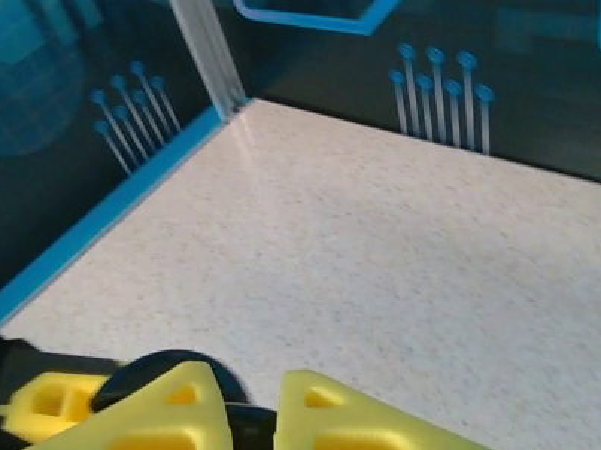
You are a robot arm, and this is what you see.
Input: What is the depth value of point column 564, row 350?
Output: Approximately 52.3 cm.
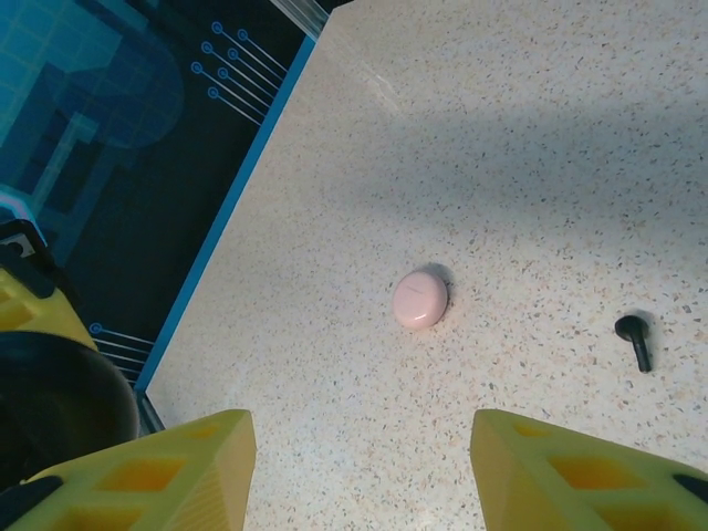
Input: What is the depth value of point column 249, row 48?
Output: Approximately 73.1 cm.
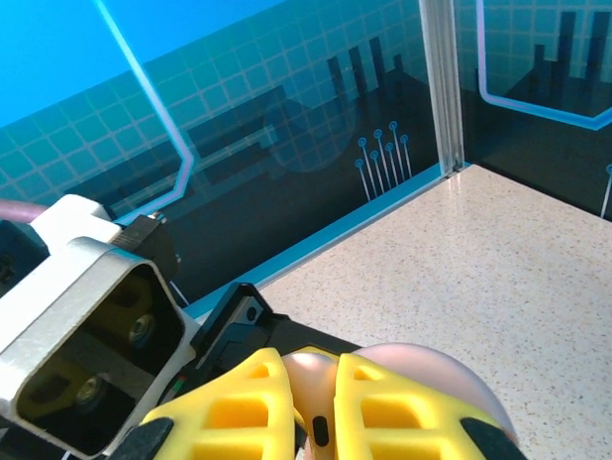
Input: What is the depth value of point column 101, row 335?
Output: Approximately 9.3 cm.
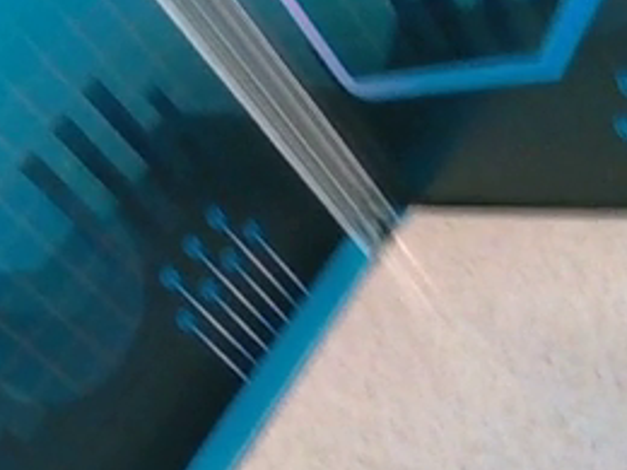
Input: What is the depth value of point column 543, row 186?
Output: Approximately 81.4 cm.
